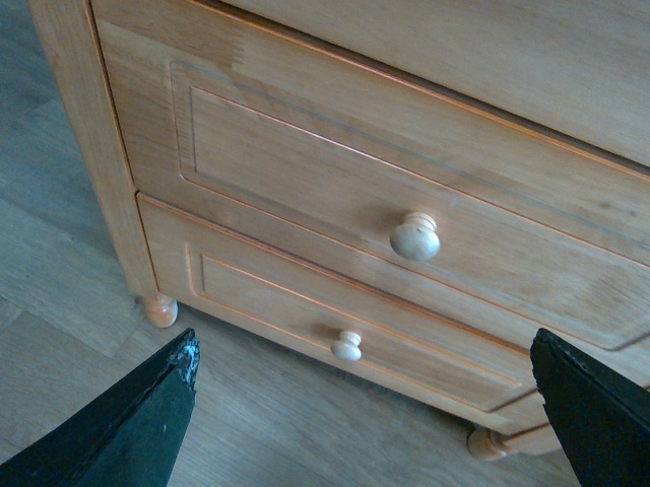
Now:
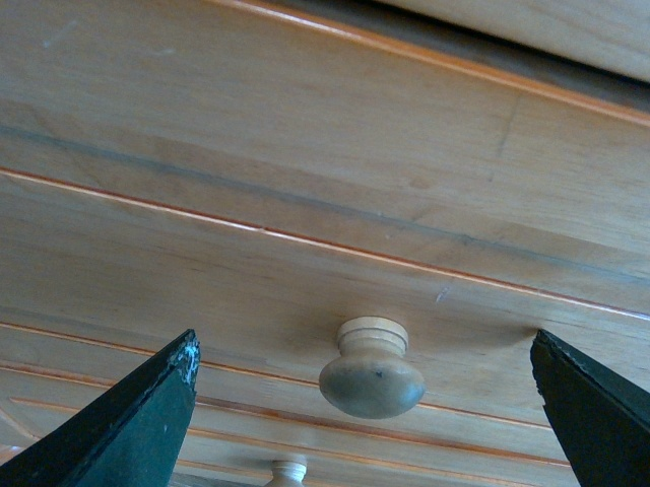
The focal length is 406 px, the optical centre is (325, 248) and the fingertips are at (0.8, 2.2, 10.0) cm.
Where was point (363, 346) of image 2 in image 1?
[414, 221]
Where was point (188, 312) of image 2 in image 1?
[331, 200]
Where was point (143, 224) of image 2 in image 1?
[330, 151]
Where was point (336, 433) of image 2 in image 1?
[387, 303]
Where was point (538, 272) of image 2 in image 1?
[497, 195]
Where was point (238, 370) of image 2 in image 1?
[344, 244]
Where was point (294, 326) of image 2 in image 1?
[380, 214]
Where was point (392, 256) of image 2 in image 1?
[432, 179]
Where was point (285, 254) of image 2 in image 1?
[387, 172]
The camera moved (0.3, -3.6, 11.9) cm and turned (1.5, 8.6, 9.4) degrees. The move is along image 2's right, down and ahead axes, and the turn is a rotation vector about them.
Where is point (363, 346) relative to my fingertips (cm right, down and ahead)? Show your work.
Same point in image 1: (414, 221)
Lens distortion: small
With the camera's turn undone = (414, 221) rotated by (-1.5, -8.6, -9.4) degrees = (347, 223)
Disparity in y = 223 − 346 = -123 px
Pixels from centre = 223 − 248 = -25 px
Depth = (focal length × move down − pixels from centre × move ahead) ÷ disparity = (406 × (-3.6) − (-25) × 11.9) ÷ (-123) = (-1461.6 − (-297.5)) ÷ (-123) = -1164.1 ÷ (-123) = 9.5 cm
Right of the camera = (x − centre x) × depth ÷ focal length = (363 − 325) × 9.5 ÷ 406 = 0.9 cm
Down from the camera = (y − centre y) × depth ÷ focal length = (346 − 248) × 9.5 ÷ 406 = 2.3 cm
From the fingertips = (right, down, depth) − fingertips = (0.9, 2.3, 9.5) − (0.8, 2.2, 10.0) = (0.1, 0.1, -0.5) cm
Between the fingers? yes
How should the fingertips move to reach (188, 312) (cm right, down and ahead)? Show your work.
Same point in image 1: (331, 200)
Lens distortion: small
With the camera's turn undone = (331, 200) rotated by (-1.5, -8.6, -9.4) degrees = (263, 215)
Disparity in y = 215 − 312 = -97 px
Pixels from centre = 215 − 248 = -33 px
Depth = (focal length × move down − pixels from centre × move ahead) ÷ disparity = (406 × (-3.6) − (-33) × 11.9) ÷ (-97) = (-1461.6 − (-392.7)) ÷ (-97) = -1068.9 ÷ (-97) = 11.0 cm
Right of the camera = (x − centre x) × depth ÷ focal length = (188 − 325) × 11.0 ÷ 406 = -3.7 cm
Down from the camera = (y − centre y) × depth ÷ focal length = (312 − 248) × 11.0 ÷ 406 = 1.7 cm
From the fingertips = (right, down, depth) − fingertips = (-3.7, 1.7, 11.0) − (0.8, 2.2, 10.0) = (-4.5, -0.5, 1.0) cm
Between the fingers? maybe
